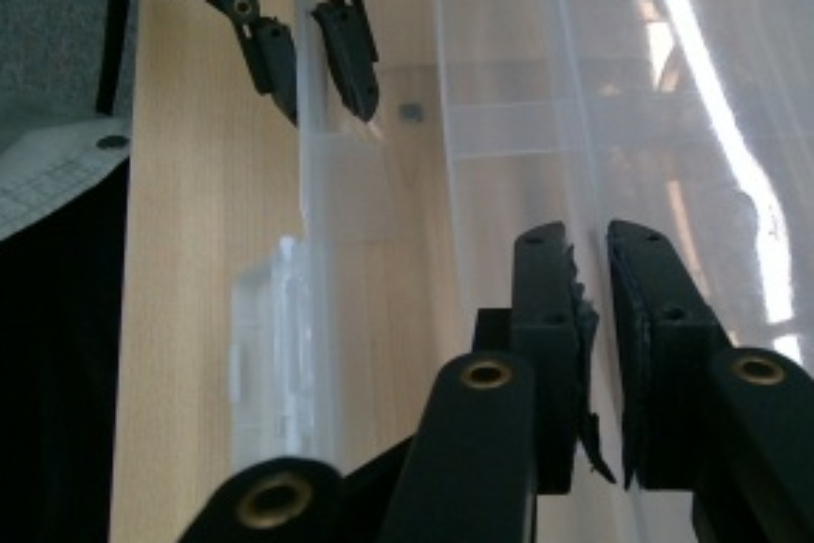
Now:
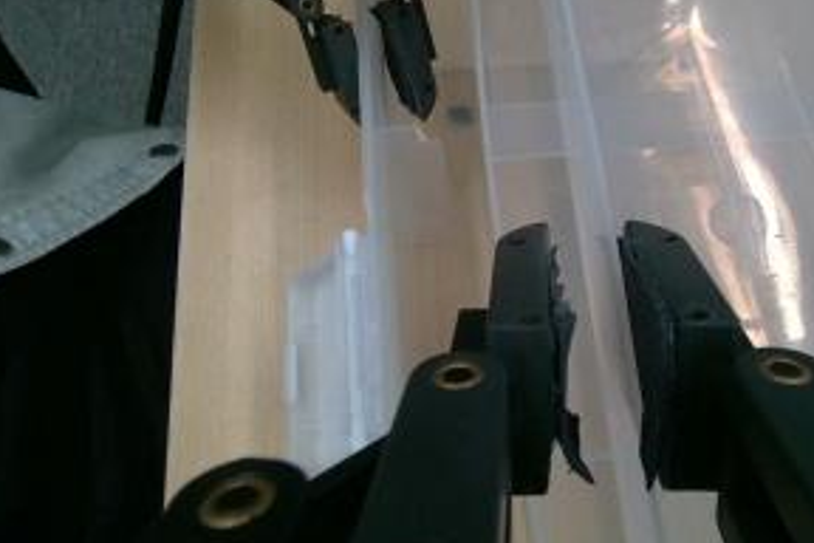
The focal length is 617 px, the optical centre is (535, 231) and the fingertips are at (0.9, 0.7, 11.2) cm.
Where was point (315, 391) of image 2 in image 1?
[258, 392]
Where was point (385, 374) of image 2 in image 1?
[319, 378]
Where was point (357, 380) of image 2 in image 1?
[290, 383]
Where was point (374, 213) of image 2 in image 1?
[310, 216]
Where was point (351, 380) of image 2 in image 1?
[285, 383]
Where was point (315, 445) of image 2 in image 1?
[258, 445]
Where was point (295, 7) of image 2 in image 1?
[230, 9]
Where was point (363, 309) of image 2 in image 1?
[297, 314]
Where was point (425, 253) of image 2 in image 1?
[374, 250]
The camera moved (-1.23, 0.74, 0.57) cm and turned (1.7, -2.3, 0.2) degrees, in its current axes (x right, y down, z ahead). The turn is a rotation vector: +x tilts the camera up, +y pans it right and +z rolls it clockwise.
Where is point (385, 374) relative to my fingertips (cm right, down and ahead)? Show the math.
Match in image 1: (319, 378)
Lens distortion: small
Without the rotation = (319, 378) rotated by (-1.7, 2.3, -0.2) degrees = (345, 396)
Disparity in x = 345 - 385 = -40 px
Pixels from centre = 345 - 535 = -190 px
Depth = (focal length * move right - pixels from centre * move ahead) / disparity = (617 * (-1.23) - (-190) * 0.57) / (-40) = (-758.91 - (-108.3)) / (-40) = -650.61 / (-40) = 16.3 cm
Right of the camera = (x - centre x) * depth / focal length = (385 - 535) * 16.3 / 617 = -4.0 cm
Down from the camera = (y - centre y) * depth / focal length = (374 - 231) * 16.3 / 617 = 3.8 cm
Offset = (right, down, depth) - fingertips = (-4.0, 3.8, 16.3) - (0.9, 0.7, 11.2) = (-4.9, 3.1, 5.1) cm
Is that point where the fingertips would close? no
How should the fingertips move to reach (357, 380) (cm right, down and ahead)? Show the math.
Match in image 1: (290, 383)
Lens distortion: small
Without the rotation = (290, 383) rotated by (-1.7, 2.3, -0.2) degrees = (317, 401)
Disparity in x = 317 - 357 = -40 px
Pixels from centre = 317 - 535 = -218 px
Depth = (focal length * move right - pixels from centre * move ahead) / disparity = (617 * (-1.23) - (-218) * 0.57) / (-40) = (-758.91 - (-124.26)) / (-40) = -634.65 / (-40) = 15.9 cm
Right of the camera = (x - centre x) * depth / focal length = (357 - 535) * 15.9 / 617 = -4.6 cm
Down from the camera = (y - centre y) * depth / focal length = (380 - 231) * 15.9 / 617 = 3.8 cm
Offset = (right, down, depth) - fingertips = (-4.6, 3.8, 15.9) - (0.9, 0.7, 11.2) = (-5.5, 3.1, 4.7) cm
Is that point where the fingertips would close? no
